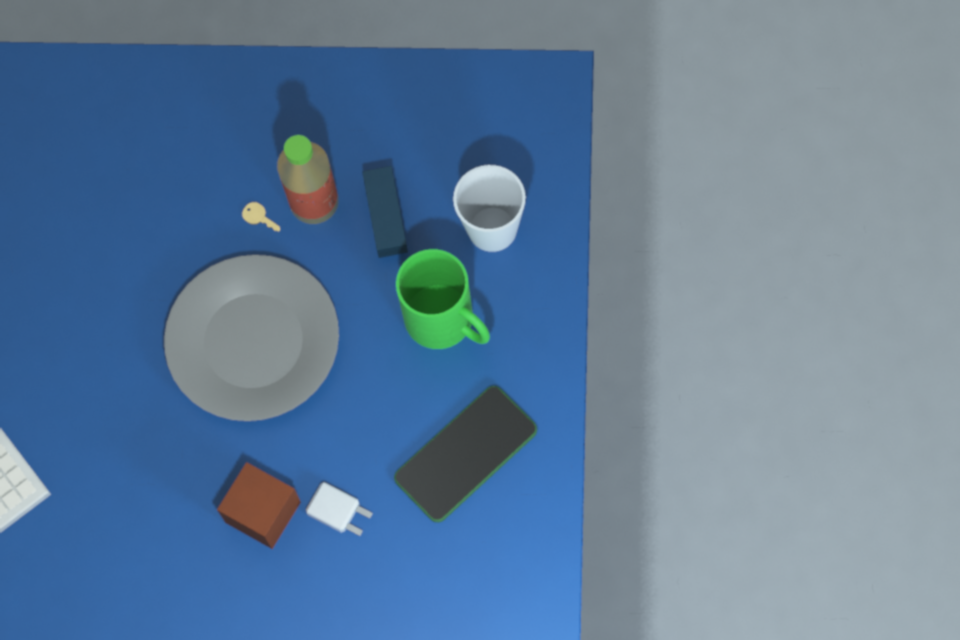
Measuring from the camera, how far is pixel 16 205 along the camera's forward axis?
2.469 meters

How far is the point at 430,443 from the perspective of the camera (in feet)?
7.689

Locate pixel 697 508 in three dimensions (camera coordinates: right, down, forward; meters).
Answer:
(0.313, 0.271, 3.057)

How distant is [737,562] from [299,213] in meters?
0.955

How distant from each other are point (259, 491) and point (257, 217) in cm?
34.6

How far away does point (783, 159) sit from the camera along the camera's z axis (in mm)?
3231

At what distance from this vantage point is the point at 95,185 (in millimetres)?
2473

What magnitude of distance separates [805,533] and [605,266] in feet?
1.631

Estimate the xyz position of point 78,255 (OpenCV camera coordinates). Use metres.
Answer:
(-0.462, -0.074, 2.445)

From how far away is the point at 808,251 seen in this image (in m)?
3.180

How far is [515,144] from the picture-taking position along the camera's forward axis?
8.093 ft

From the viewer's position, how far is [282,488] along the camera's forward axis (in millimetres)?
2280

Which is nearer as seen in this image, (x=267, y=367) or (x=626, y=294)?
(x=267, y=367)

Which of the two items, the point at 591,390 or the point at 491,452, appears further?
the point at 591,390

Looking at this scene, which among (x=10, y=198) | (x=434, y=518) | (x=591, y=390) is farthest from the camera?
(x=591, y=390)

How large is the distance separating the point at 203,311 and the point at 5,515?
1.031ft

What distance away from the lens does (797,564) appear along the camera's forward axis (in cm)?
302.4

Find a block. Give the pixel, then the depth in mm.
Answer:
(385, 212), 2417 mm
